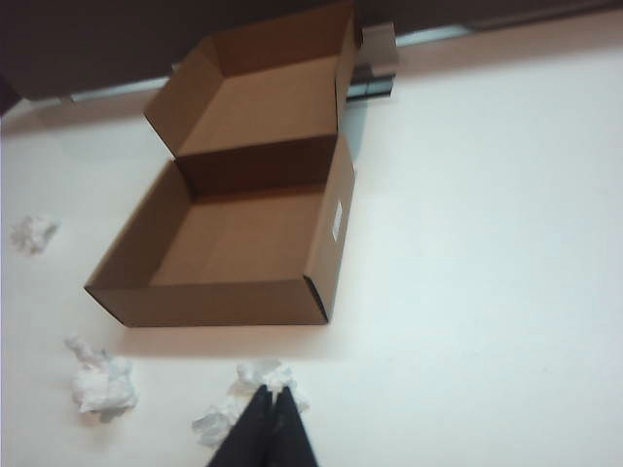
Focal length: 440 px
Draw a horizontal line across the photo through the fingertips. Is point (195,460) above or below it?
below
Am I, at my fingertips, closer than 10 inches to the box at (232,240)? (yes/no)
no
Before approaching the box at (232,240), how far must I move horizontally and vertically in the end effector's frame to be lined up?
left 3.4 inches and down 6.6 inches
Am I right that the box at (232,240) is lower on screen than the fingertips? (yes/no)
no
